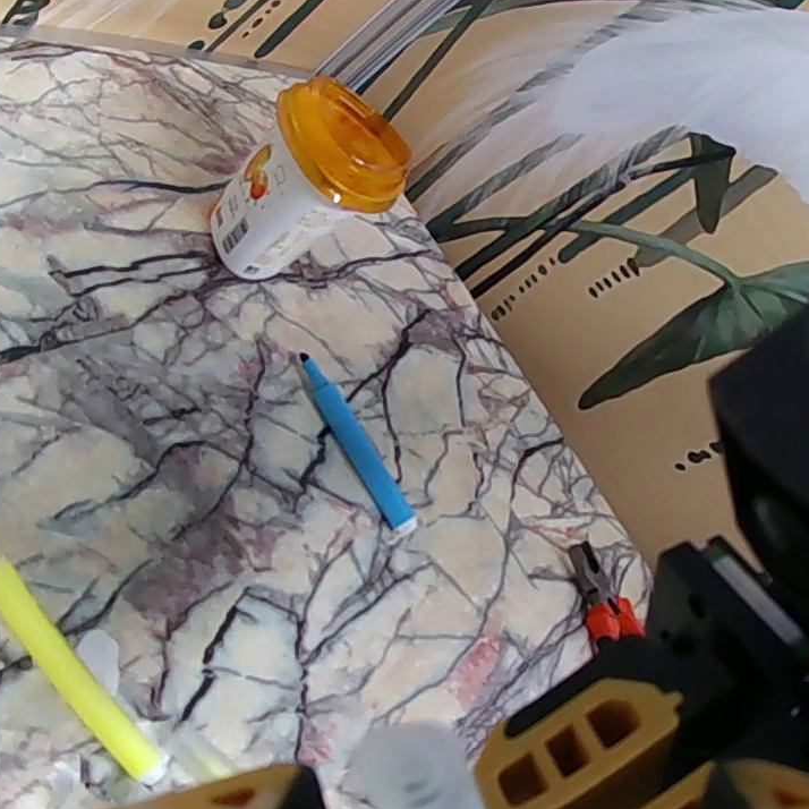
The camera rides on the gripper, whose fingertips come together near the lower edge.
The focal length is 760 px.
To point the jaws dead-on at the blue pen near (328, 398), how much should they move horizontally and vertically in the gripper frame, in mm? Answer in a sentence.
To line the gripper up with the blue pen near (328, 398) in its own frame, it should move 89 millimeters to the left and 100 millimeters down.

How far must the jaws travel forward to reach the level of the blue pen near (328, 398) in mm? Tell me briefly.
About 334 millimeters, forward only.

